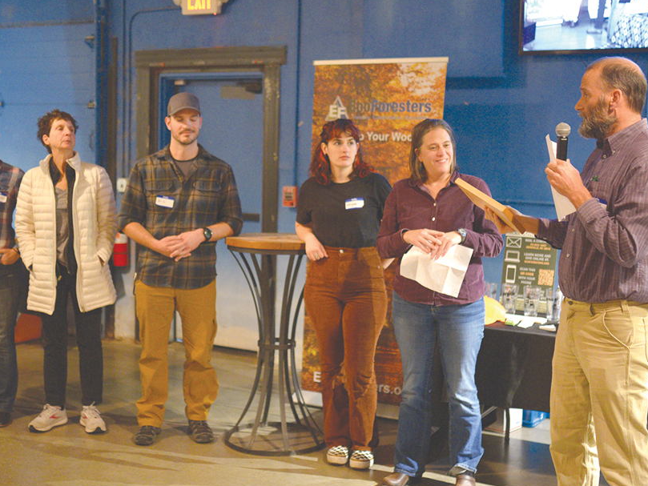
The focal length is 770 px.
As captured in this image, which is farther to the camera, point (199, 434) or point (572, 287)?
point (199, 434)

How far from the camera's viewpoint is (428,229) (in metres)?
3.31

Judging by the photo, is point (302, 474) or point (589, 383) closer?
point (589, 383)

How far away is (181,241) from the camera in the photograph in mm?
3811

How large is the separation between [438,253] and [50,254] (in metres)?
2.10

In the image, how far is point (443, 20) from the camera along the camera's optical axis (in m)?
4.65

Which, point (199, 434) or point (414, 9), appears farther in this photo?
point (414, 9)

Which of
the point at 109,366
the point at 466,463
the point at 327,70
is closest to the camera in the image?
the point at 466,463

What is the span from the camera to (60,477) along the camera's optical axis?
11.4ft

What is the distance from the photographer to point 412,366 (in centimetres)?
341

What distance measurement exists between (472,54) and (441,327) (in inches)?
79.6

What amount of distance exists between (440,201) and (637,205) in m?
1.07

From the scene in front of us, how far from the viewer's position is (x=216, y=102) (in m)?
6.07

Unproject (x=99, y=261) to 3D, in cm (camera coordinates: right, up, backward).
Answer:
(-123, -10, -414)

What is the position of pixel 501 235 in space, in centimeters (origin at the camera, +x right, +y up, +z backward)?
(76, 3, -336)

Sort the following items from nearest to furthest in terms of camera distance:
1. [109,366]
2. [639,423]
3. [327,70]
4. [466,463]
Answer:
[639,423], [466,463], [327,70], [109,366]

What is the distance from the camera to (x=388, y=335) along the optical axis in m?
4.38

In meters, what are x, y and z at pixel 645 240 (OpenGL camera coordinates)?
(0.97, 0.01, -2.36)

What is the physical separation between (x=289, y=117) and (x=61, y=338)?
239 cm

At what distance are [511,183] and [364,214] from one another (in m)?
1.41

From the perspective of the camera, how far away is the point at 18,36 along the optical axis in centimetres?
664

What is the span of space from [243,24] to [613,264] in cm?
403

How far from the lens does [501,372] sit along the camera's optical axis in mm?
3603
